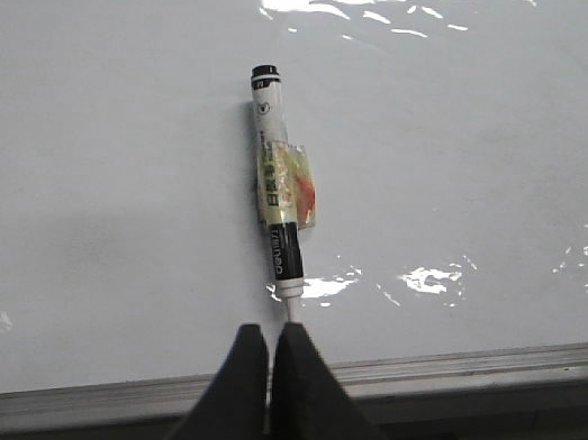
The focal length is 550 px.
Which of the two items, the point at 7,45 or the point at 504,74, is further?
the point at 504,74

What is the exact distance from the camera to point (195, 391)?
0.923 ft

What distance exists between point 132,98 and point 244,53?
65 millimetres

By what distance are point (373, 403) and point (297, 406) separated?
222 mm

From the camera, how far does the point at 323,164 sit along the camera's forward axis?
299 millimetres

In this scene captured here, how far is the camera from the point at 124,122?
11.43 inches

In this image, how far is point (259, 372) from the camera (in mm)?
92

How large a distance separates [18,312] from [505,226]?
0.258 meters

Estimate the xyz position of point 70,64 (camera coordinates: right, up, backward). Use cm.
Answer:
(-11.9, 8.3, -29.0)

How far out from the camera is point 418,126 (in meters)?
0.306

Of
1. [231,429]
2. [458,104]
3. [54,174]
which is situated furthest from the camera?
[458,104]

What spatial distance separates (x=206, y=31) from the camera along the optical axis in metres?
0.298

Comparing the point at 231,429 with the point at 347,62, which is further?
the point at 347,62

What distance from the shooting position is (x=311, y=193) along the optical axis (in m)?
0.286

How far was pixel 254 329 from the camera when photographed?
0.349 ft

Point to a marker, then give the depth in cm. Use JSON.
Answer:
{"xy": [280, 190], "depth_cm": 26.9}

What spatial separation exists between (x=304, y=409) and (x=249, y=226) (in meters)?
0.214

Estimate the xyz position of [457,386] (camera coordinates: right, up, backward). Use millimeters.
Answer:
(84, -86, -295)
